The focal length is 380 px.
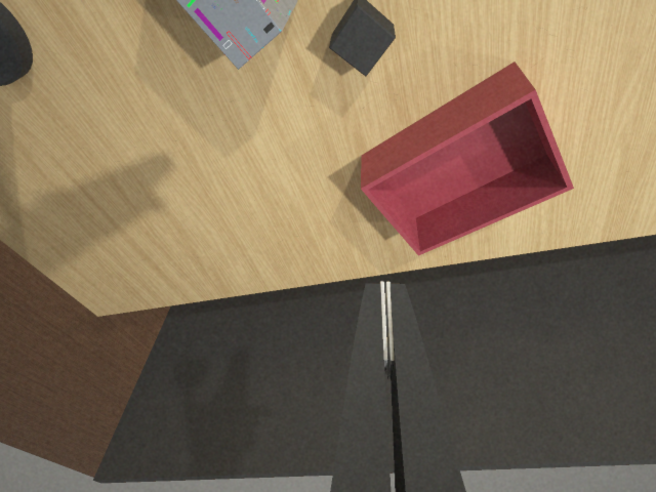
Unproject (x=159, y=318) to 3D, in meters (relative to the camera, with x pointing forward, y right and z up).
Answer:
(2.169, -0.936, -0.401)

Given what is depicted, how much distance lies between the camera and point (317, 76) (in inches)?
15.12

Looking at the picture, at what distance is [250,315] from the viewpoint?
2.774 ft

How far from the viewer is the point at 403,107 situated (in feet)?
1.31

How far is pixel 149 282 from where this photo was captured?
0.65 m

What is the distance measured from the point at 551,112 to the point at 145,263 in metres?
0.60

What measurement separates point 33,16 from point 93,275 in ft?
1.30

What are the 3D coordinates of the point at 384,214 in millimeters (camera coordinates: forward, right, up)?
(421, 64, 35)

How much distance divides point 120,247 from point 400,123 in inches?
17.85

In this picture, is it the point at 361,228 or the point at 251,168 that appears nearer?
the point at 251,168

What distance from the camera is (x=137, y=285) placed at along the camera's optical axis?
0.66 metres

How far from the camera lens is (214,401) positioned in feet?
2.37

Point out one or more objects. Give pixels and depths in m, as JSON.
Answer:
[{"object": "block", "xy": [362, 36], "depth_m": 0.317}, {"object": "bin", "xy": [468, 166], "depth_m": 0.439}]

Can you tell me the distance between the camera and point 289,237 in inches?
21.64

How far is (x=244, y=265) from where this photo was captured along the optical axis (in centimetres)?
60.2

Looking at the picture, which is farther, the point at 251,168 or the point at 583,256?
the point at 583,256

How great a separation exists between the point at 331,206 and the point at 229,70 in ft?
0.65
